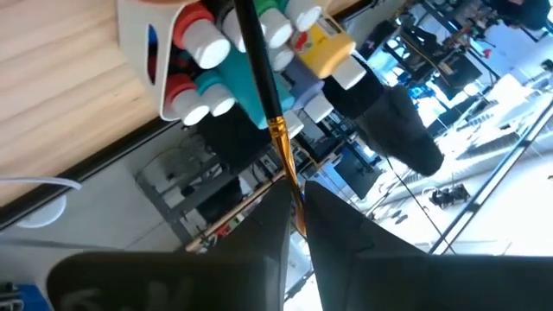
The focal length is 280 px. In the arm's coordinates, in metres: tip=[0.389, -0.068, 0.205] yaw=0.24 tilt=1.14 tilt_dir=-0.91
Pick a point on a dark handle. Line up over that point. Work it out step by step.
Dark handle: pixel (255, 52)
Spot straight below the gripper: above the picture
Error right in the picture: about 0.017 m
Error up in the picture: about 0.033 m (measured in the arm's xy plane; from this camera angle, the point appears below the landing spot)
Picture right, in the arm's axes = (cos(yaw), sin(yaw)) = (cos(0.24), sin(0.24)) = (0.971, 0.238)
Picture up, in the arm's axes = (-sin(yaw), cos(yaw)) = (-0.238, 0.971)
Move = error right * picture right + error up * picture up = 0.017 * (0.971, 0.238) + 0.033 * (-0.238, 0.971) = (0.009, 0.036) m
Goal = tip + move = (0.389, -0.068) + (0.009, 0.036) = (0.398, -0.032) m
Length of the move = sqrt(0.009^2 + 0.036^2) = 0.037 m
Lined up to begin with (within 0.02 m)? 0.037 >= 0.02, so no
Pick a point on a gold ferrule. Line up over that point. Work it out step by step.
Gold ferrule: pixel (281, 142)
Spot straight below the gripper: above the picture
Error right in the picture: about 0.008 m
Error up in the picture: about 0.017 m (measured in the arm's xy plane; from this camera angle, the point appears below the landing spot)
Picture right, in the arm's axes = (cos(yaw), sin(yaw)) = (cos(0.24), sin(0.24)) = (0.971, 0.238)
Picture up, in the arm's axes = (-sin(yaw), cos(yaw)) = (-0.238, 0.971)
Move = error right * picture right + error up * picture up = 0.008 * (0.971, 0.238) + 0.017 * (-0.238, 0.971) = (0.004, 0.018) m
Goal = tip + move = (0.389, -0.068) + (0.004, 0.018) = (0.393, -0.050) m
Length of the move = sqrt(0.004^2 + 0.018^2) = 0.018 m
Lined up to begin with (within 0.02 m)? 0.018 < 0.02, so yes
